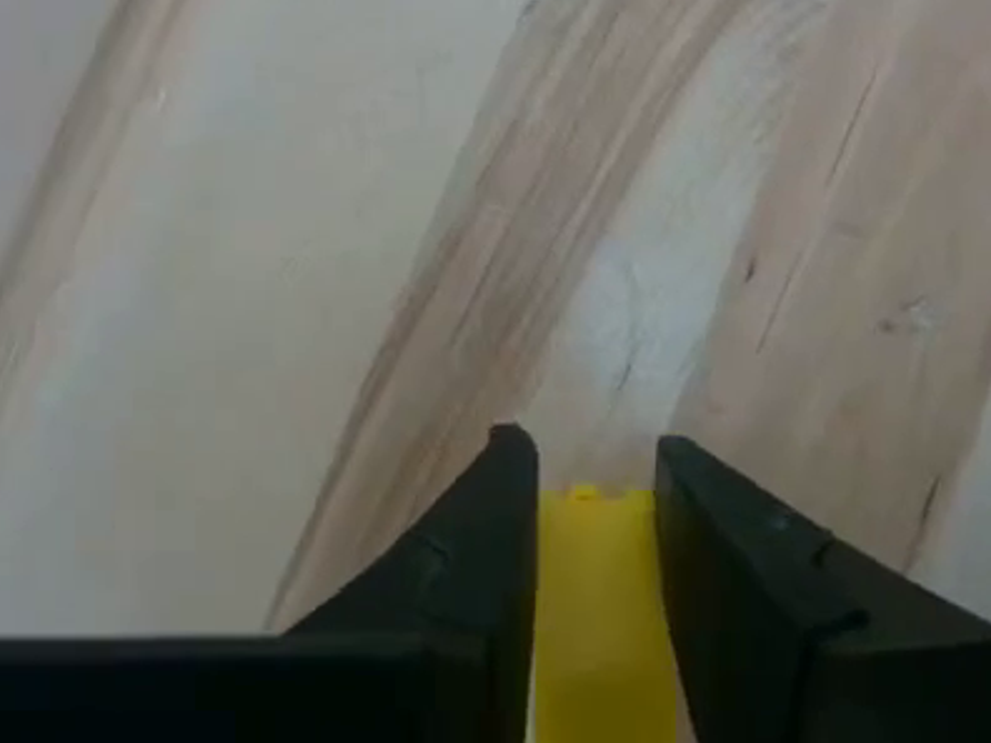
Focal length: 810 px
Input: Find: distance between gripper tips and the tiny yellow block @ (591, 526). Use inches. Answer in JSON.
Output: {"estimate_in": 0.4}
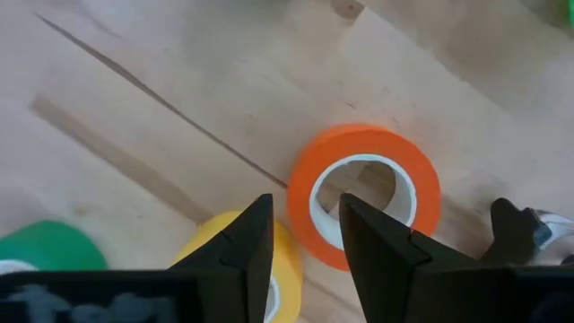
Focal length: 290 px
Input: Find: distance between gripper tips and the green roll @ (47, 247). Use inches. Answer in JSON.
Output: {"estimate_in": 5.6}
